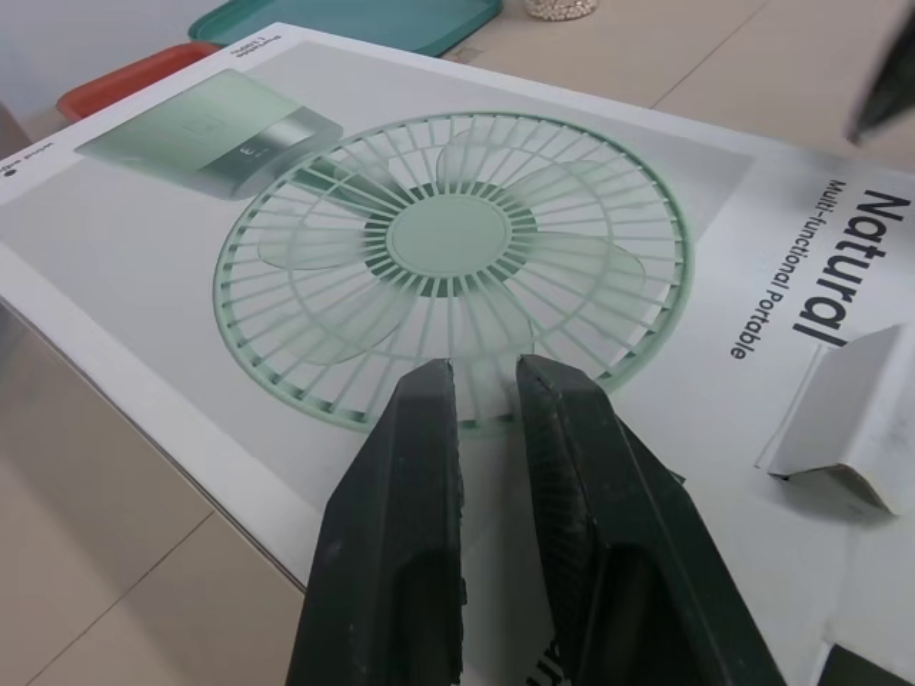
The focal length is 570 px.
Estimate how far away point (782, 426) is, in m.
0.093
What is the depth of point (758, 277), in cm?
11.4
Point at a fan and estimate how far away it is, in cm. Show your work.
Location: (472, 239)
Edge pixels: (216, 272), (689, 272)
Span in the image = 689 − 216 = 473 px
Physical span ≈ 10.5 cm
Distance = focal length × physical span ÷ span in the image = 570 × 10.5 ÷ 473 = 12.7 cm
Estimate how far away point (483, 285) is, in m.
0.120
